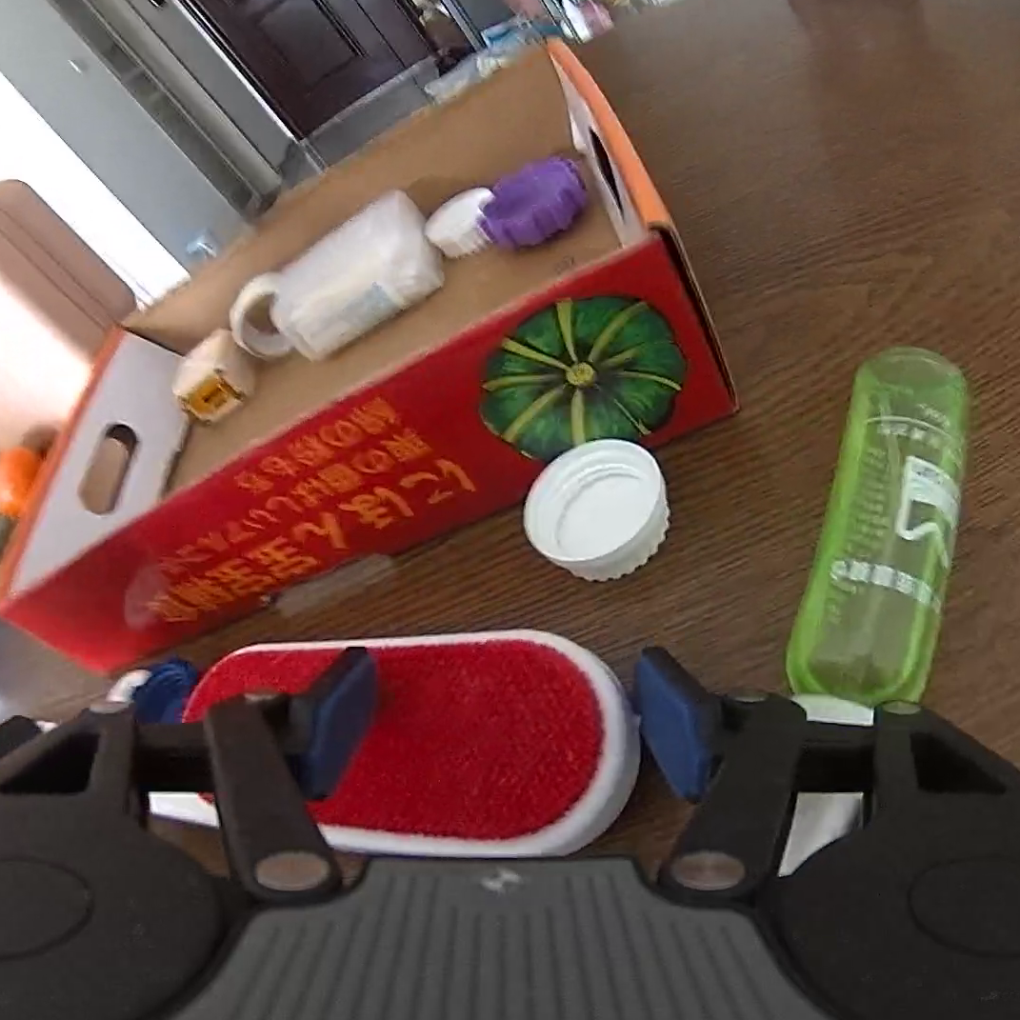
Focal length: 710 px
**If the tape roll and the white lid swapped places, which one would move leftward in the picture, the white lid or the tape roll?
A. the white lid
B. the tape roll**
A. the white lid

**Which half of the photo, right or left, would you crop off to keep the tape roll?
A. right
B. left**
A. right

**With view-space z negative in front of the camera, would the white plastic bottle at pixel (354,276) or the white lid have a z of greater magnitude? Choose the white lid or the white plastic bottle at pixel (354,276).
A. the white lid
B. the white plastic bottle**
B. the white plastic bottle

**If a banner gradually covered the image from the bottom up, which of the white lid or the tape roll would be hidden first?
A. the white lid
B. the tape roll**
A. the white lid

**With only the camera's flash as light, would the tape roll receive more flash light than the white lid?
A. no
B. yes**
A. no

**In the camera's view, should the gripper head left or right to get from the white lid to the white plastic bottle at pixel (354,276)?
A. left
B. right**
A. left

